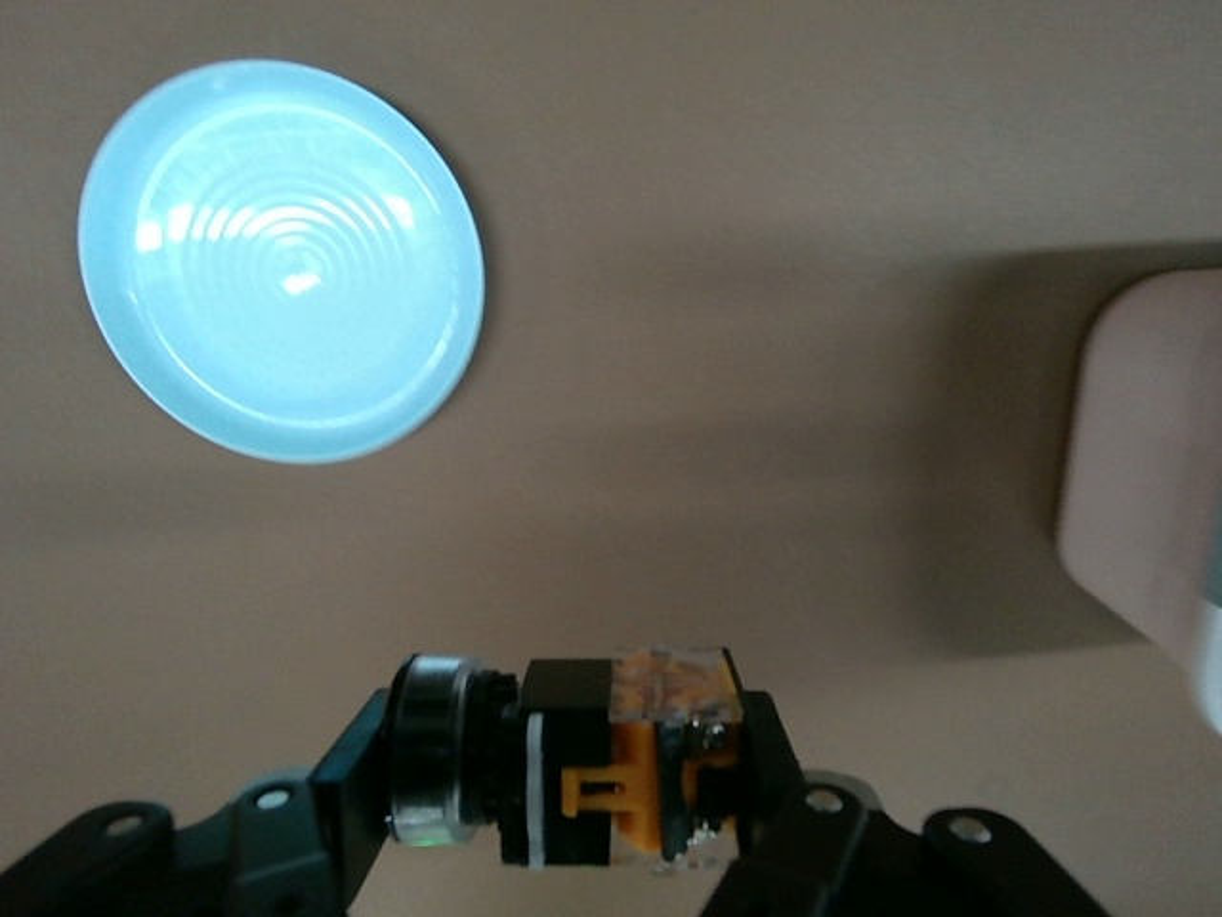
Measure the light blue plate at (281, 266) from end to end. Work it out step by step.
Actual span ~ 18.2 cm
Opposite edges: (148, 393), (413, 128)
Span in pixels = sqrt((413 - 148)**2 + (393 - 128)**2) = 375 px
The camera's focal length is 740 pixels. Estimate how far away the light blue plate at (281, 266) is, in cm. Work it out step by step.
Distance = focal length * actual span / span in pixels = 740 * 18.2 / 375 = 35.9 cm
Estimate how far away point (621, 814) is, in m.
0.13
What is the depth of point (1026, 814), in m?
0.53
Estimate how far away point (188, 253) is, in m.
0.35
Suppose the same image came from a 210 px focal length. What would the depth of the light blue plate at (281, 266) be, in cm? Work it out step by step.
Distance = focal length * actual span / span in pixels = 210 * 18.2 / 375 = 10.2 cm
